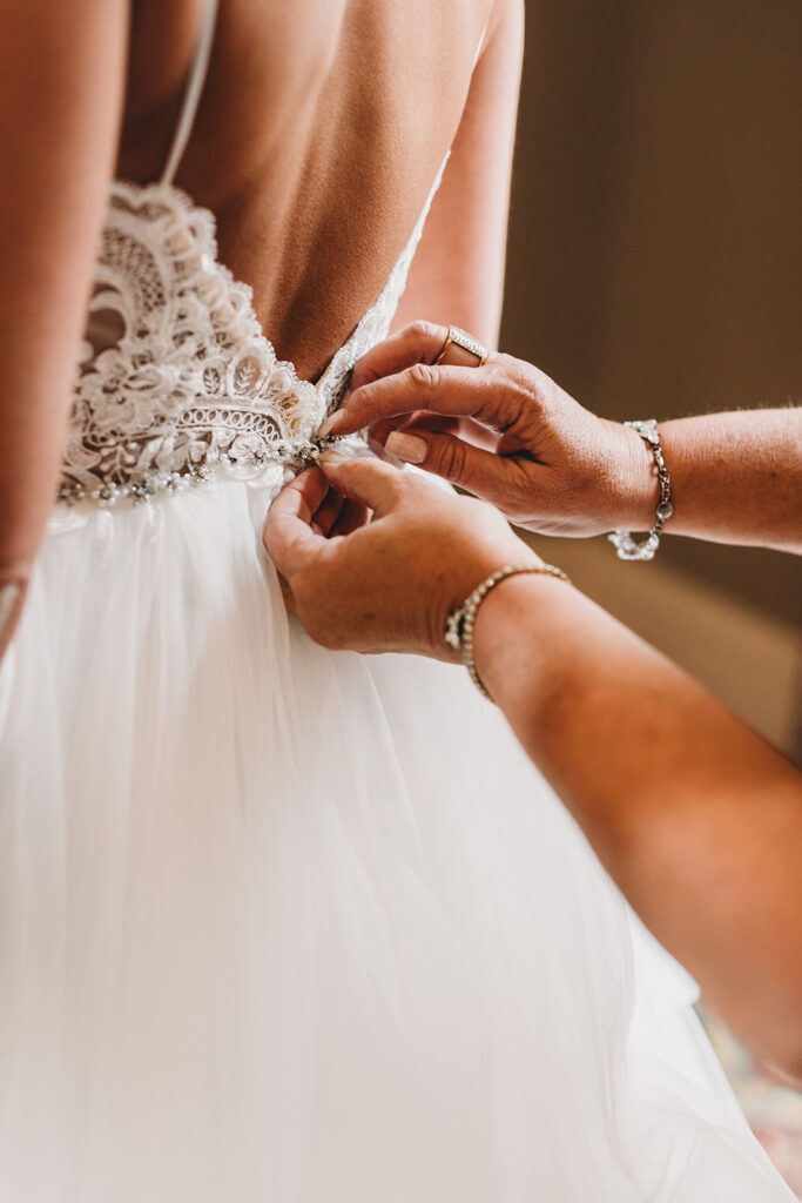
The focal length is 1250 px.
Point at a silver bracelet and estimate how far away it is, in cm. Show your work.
Position in the image: (662, 502)
Edge pixels: (640, 558), (654, 419)
Apparent span = √((654 − 640)² + (558 − 419)²) = 140 px
Real span ≈ 6.5 cm
Depth = focal length × real span ÷ apparent span = 1250 × 6.5 ÷ 140 = 58.0 cm
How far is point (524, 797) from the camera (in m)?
0.529
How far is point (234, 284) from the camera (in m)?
0.422
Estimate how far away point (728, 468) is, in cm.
55.7
